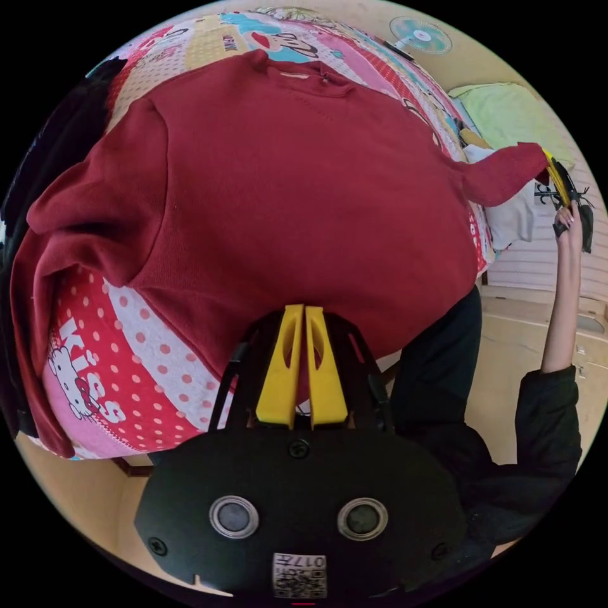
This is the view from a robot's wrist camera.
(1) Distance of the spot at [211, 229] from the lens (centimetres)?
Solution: Close to 9.4 centimetres.
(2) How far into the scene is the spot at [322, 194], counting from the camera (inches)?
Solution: It's roughly 4.6 inches from the lens.
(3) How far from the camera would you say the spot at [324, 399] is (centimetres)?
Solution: 6.8 centimetres or so.
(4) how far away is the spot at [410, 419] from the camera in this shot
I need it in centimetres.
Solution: 30.8 centimetres from the camera.
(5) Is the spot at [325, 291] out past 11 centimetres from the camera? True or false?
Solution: True.
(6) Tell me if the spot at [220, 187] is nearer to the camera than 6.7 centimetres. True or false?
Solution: False.
